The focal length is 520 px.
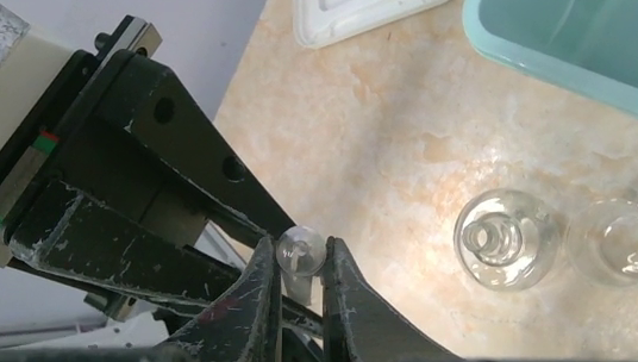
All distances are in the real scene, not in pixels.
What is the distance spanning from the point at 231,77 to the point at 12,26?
2.247 feet

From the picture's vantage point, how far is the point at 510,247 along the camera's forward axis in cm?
36.7

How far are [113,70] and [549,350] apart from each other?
387 millimetres

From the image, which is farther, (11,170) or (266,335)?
(11,170)

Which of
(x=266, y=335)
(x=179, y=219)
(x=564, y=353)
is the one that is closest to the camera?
(x=266, y=335)

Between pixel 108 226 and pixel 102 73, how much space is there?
0.042 meters

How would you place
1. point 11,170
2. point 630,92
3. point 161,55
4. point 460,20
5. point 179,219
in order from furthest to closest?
point 161,55 > point 460,20 > point 630,92 > point 179,219 > point 11,170

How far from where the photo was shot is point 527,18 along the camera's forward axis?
0.350 m

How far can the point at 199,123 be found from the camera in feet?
0.501

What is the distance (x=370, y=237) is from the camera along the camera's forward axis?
1.715 ft

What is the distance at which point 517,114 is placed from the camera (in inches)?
17.19

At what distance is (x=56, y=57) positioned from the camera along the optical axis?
138 millimetres

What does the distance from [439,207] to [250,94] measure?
0.312m

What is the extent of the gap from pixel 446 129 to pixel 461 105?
0.083 feet

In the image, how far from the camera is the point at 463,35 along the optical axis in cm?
47.8

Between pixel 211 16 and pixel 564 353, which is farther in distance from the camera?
pixel 211 16

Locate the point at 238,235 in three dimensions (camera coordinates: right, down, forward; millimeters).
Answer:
(-30, 20, 190)

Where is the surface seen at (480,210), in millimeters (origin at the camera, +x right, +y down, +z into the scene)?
(133, 24, 425)

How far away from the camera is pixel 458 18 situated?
48.2 cm

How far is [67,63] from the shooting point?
0.141 m

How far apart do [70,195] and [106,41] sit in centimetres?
5.2

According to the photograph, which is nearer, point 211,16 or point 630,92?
point 630,92

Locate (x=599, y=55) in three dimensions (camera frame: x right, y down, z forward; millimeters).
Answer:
(218, -98, 395)
